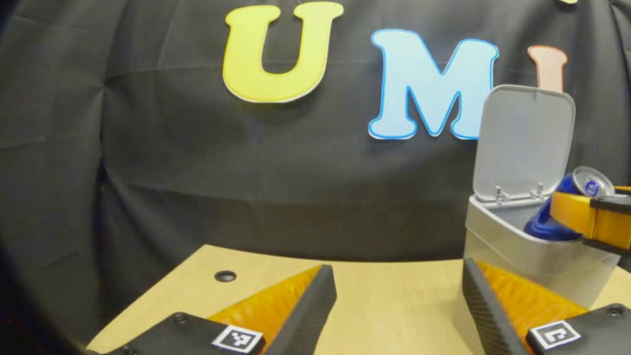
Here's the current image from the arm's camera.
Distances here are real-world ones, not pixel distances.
point-to-point distance pixel (x=495, y=179)–pixel (x=357, y=130): 15.3 inches
point-to-point distance pixel (x=390, y=310)–pixel (x=349, y=135): 19.3 inches
point-to-point distance pixel (x=273, y=152)–pixel (x=507, y=334): 28.1 inches
